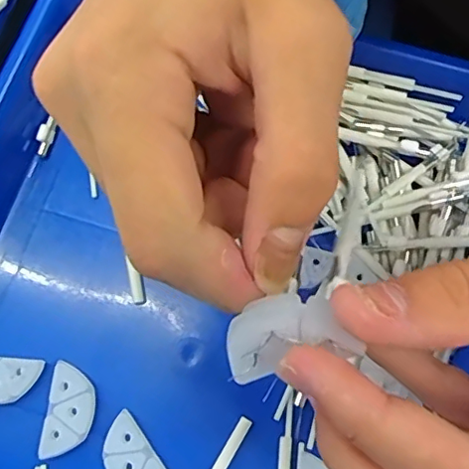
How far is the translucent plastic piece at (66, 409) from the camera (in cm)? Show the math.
Opposite edges: (63, 360), (43, 459)
Real size ≈ 4.4 cm
Size in the image = √((63 - 43)² + (459 - 360)²) = 101 px
Focal length ≈ 560 px
Distance from the camera = focal length · real size / size in the image = 560 · 4.4 / 101 = 24.4 cm
